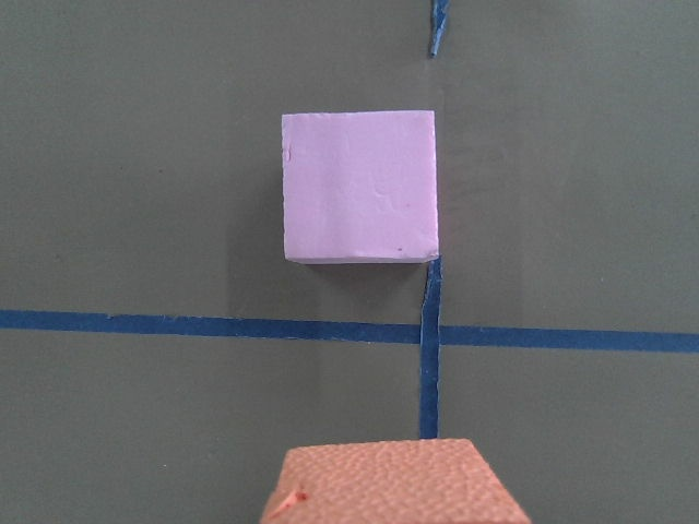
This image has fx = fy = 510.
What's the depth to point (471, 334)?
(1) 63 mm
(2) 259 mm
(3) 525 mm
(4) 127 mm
(2)
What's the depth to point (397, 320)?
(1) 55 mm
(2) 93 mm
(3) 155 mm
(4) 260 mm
(4)
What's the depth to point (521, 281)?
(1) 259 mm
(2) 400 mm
(1)
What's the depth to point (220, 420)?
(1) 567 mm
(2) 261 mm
(2)
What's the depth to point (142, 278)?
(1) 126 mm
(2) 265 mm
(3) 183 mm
(2)
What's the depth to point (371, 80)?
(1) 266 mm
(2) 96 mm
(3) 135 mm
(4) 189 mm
(1)
